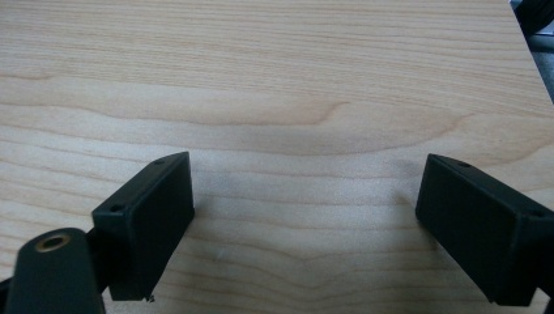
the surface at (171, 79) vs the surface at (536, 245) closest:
the surface at (536, 245)
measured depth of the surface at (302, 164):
13.8 cm
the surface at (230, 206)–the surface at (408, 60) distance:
12.8 cm
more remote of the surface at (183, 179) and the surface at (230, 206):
the surface at (230, 206)
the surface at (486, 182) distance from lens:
7.6 cm
